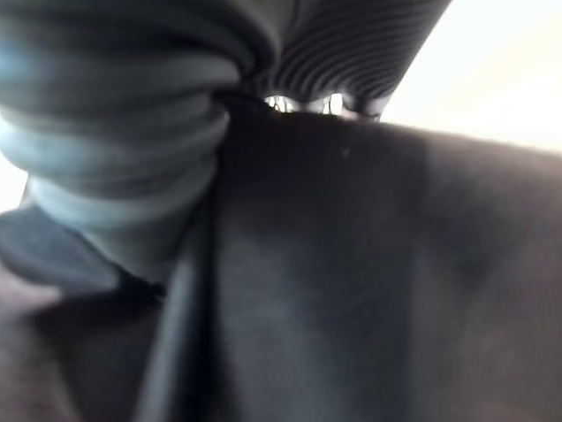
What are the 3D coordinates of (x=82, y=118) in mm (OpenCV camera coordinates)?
(-45, -21, 62)

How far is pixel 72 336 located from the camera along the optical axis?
0.253 ft

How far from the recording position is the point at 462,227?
0.311 feet

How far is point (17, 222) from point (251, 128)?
91 millimetres

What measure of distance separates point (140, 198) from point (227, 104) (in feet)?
0.16

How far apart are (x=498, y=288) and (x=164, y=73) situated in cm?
11.0

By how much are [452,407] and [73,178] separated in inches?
5.06

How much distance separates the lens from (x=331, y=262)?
87 millimetres

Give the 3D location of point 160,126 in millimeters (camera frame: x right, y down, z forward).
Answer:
(-30, -21, 70)

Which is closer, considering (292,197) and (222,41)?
(222,41)

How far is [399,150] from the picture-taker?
0.10 metres

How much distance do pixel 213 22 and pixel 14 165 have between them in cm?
6.2

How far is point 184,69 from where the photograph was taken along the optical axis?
0.212 feet

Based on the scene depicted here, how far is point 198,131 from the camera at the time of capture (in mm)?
76

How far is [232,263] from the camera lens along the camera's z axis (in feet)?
0.28

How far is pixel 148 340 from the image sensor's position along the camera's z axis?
8.0 cm

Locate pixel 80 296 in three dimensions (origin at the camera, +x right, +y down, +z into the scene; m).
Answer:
(-0.063, 0.027, 0.084)

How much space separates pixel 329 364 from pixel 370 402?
13 mm

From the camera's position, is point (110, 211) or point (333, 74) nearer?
point (110, 211)

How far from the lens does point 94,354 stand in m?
0.08
